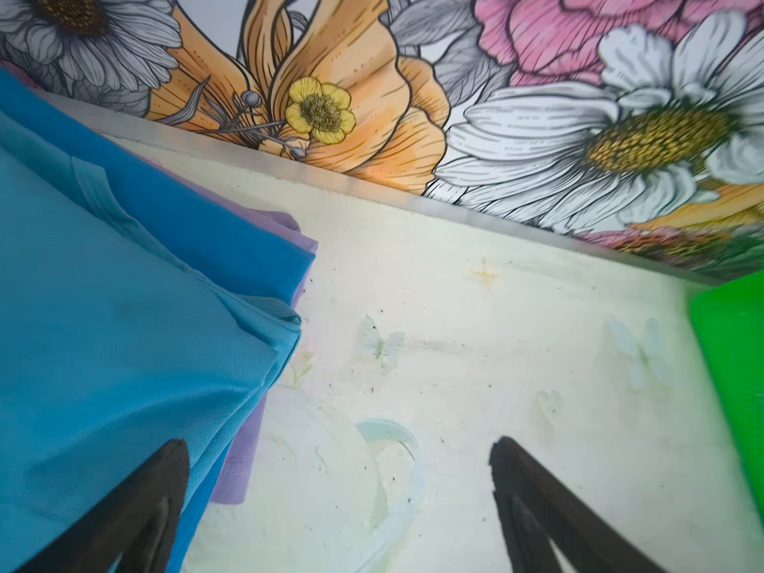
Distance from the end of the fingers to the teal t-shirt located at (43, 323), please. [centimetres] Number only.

13.0

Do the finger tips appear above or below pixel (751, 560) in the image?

above

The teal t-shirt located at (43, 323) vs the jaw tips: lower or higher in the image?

higher

